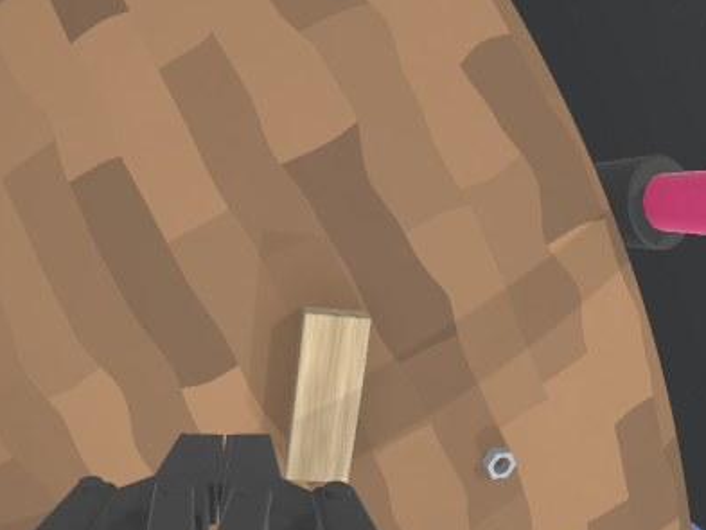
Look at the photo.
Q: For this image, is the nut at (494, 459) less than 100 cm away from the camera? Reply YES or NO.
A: YES.
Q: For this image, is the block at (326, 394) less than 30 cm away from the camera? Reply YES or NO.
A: NO.
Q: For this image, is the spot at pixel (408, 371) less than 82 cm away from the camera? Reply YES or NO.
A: YES.
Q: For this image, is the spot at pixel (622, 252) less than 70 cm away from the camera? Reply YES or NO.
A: YES.
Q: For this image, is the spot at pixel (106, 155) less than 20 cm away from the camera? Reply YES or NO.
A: NO.
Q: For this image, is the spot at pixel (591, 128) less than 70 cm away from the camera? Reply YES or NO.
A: NO.
